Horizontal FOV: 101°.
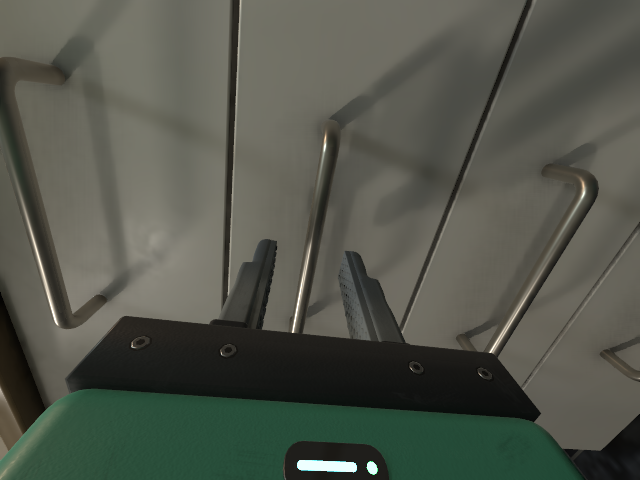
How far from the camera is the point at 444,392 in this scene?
6.7cm

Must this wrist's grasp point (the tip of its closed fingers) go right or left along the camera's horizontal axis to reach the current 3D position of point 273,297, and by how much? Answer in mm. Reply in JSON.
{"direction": "left", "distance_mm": 32}

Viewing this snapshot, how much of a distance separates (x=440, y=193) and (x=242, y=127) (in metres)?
0.144

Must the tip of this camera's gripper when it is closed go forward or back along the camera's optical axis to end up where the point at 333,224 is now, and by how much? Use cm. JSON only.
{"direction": "forward", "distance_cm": 3.4}

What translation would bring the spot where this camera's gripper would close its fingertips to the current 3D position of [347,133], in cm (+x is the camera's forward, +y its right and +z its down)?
(0.8, 2.5, -8.2)

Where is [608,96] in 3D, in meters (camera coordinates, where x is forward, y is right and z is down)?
(0.170, 0.186, -0.093)

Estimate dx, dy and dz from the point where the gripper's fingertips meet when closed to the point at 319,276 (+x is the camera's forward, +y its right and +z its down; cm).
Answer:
(5.3, 0.7, 1.8)

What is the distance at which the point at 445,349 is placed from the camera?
0.266ft

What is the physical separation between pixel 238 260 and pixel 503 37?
0.737 ft

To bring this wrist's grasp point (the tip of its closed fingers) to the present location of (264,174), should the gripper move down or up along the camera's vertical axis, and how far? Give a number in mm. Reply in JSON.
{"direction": "up", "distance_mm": 57}

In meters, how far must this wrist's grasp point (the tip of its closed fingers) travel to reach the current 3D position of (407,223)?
0.086

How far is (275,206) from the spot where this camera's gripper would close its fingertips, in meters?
0.051

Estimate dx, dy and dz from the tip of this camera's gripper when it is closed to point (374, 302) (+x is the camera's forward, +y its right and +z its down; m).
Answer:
(-0.047, 0.031, 0.016)

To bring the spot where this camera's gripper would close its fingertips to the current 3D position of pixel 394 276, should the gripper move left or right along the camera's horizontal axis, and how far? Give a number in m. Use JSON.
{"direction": "right", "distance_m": 0.069}

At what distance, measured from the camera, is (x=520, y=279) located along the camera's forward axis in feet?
0.747

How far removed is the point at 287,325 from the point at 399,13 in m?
0.235

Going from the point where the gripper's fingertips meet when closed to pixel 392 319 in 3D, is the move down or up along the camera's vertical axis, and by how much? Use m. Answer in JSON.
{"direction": "down", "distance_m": 0.021}

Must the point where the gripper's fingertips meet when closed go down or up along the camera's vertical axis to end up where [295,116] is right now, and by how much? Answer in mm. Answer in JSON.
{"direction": "up", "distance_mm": 90}

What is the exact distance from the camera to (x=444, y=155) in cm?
18.1

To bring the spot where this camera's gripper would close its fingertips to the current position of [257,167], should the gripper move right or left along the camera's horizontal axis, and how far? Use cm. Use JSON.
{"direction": "left", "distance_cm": 3.5}
